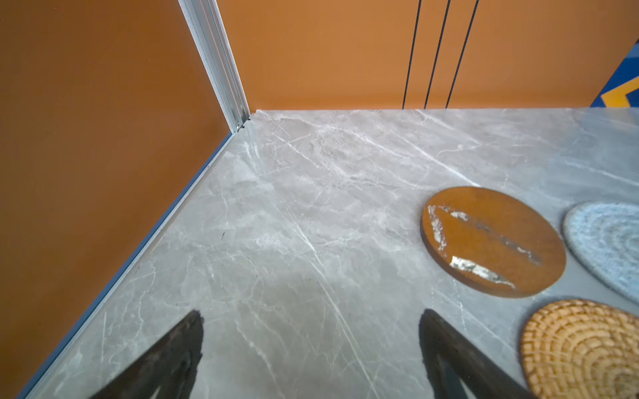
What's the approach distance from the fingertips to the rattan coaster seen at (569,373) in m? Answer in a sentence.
The approach-axis offset between the TCP and the rattan coaster seen at (569,373) is 0.016 m.
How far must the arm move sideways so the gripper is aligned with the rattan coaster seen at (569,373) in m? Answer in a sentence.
Centering the tool tip on the rattan coaster seen at (569,373) calls for a sideways translation of 0.164 m right.
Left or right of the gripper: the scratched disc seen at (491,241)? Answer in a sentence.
To center on the scratched disc seen at (491,241), the arm must translate right.
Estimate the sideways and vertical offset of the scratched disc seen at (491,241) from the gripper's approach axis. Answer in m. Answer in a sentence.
The sideways and vertical offset from the gripper's axis to the scratched disc seen at (491,241) is 0.163 m right and 0.037 m down.
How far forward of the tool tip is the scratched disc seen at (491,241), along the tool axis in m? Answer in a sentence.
Projected onto the approach axis, the distance from the fingertips to the scratched disc seen at (491,241) comes to 0.098 m.
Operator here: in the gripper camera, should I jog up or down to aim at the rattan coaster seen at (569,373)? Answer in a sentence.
In image space, the end effector points at the rattan coaster seen at (569,373) after moving down.
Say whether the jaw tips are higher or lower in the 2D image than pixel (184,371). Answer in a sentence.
The jaw tips are higher in the 2D image.
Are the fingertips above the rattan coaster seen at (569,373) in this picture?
Yes.
